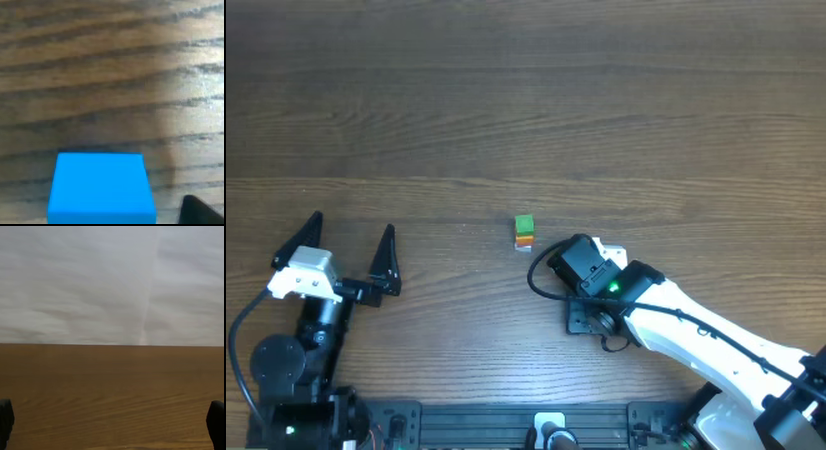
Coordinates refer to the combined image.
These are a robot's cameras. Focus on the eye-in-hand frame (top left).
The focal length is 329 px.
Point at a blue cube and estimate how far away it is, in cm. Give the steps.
Position in the image: (98, 218)
Edges: (47, 218), (155, 220)
Size in the image = √((155 - 47)² + (220 - 218)²) = 108 px
Real size ≈ 2.5 cm
Distance = focal length · real size / size in the image = 329 · 2.5 / 108 = 7.6 cm
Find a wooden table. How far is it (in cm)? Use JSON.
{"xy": [60, 48], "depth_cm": 8.6}
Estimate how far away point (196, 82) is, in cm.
8.8
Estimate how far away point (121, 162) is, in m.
0.092
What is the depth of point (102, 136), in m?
0.095
